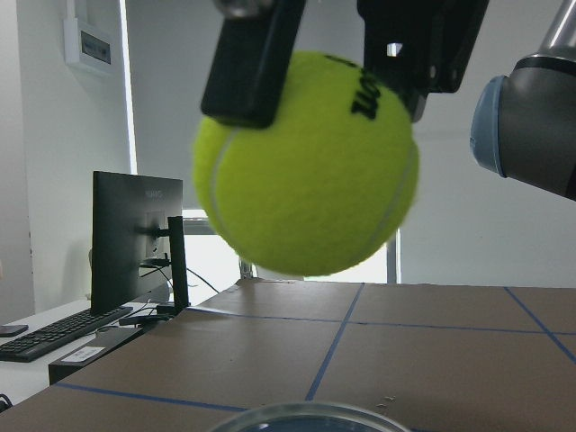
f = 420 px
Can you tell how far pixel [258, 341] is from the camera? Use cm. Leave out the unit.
81.0
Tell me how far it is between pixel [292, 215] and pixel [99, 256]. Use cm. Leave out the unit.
88.9
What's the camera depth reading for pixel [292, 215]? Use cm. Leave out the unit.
12.0
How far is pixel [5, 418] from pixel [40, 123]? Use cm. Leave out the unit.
193.8
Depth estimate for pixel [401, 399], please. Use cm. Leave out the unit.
57.4
